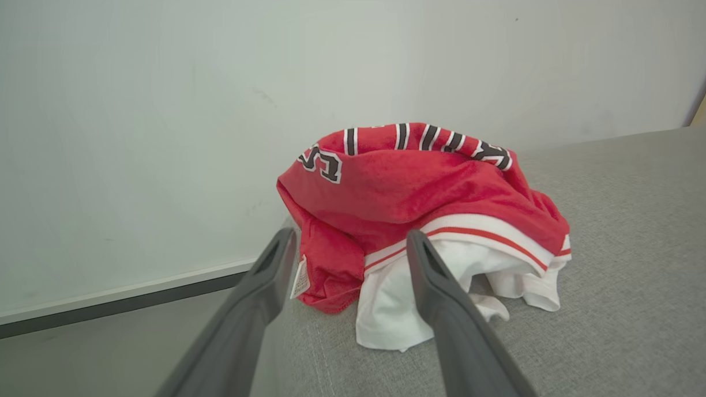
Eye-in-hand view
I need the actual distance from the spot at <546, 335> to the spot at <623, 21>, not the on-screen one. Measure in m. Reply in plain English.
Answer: Around 0.886 m.
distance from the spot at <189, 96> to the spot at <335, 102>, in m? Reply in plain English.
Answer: About 0.254 m, straight-line.
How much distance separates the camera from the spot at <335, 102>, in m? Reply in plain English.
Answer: 0.558 m from the camera.
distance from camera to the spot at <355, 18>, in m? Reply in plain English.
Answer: Roughly 0.505 m from the viewpoint.
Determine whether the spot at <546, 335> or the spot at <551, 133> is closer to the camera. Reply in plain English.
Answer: The spot at <546, 335> is nearer.
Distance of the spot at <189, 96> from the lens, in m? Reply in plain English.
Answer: About 0.480 m.
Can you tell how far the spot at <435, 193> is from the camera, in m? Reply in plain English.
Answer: Roughly 0.165 m from the viewpoint.
